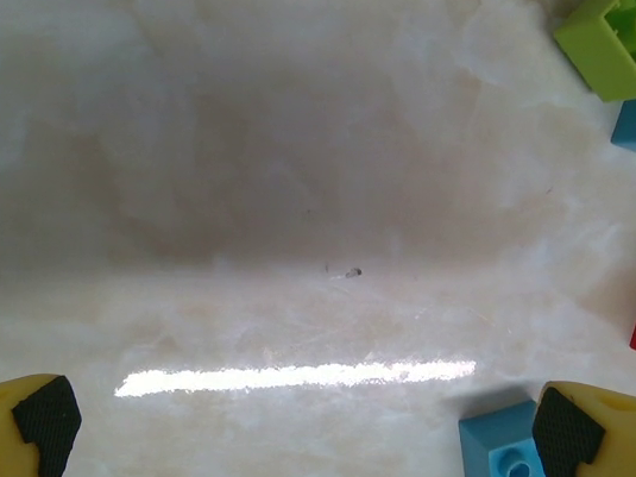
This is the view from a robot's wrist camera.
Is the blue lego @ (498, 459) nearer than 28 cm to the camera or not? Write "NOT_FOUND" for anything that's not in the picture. Yes
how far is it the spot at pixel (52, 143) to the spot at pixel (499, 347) About 16.5 cm
